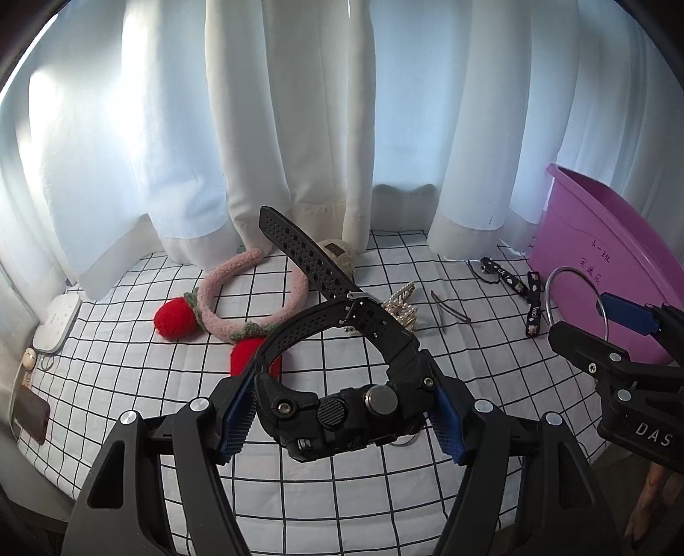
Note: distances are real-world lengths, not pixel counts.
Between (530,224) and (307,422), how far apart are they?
480 millimetres

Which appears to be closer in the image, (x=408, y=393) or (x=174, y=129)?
(x=408, y=393)

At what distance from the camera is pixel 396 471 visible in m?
0.19

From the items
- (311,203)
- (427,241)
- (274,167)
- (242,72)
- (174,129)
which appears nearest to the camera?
(242,72)

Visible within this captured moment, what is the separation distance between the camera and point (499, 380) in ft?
0.83

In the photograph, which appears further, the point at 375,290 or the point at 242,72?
the point at 375,290

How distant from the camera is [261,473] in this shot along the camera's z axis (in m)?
0.19

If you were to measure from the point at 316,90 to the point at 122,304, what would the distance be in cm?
43.9

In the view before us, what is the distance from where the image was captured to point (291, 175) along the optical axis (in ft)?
1.09

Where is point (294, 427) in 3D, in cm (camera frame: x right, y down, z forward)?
(-1.4, 4.1, 6.7)

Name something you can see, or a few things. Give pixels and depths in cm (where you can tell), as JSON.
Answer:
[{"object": "phone", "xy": [30, 415]}, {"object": "chunky black watch", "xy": [385, 342], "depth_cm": 11.4}, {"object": "pink tub", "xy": [599, 240]}, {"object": "bangle", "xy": [552, 282]}, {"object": "checked bedspread", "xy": [342, 492], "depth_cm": 18.1}]

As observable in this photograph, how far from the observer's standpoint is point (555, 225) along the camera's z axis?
0.30 metres

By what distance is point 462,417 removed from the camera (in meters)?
0.07

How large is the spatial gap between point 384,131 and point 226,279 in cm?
31.4

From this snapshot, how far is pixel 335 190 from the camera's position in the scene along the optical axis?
1.179 ft

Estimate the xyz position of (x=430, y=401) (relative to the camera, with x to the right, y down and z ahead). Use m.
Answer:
(0.032, 0.041, 0.083)

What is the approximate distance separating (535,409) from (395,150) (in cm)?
39.7

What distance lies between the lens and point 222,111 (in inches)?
8.89
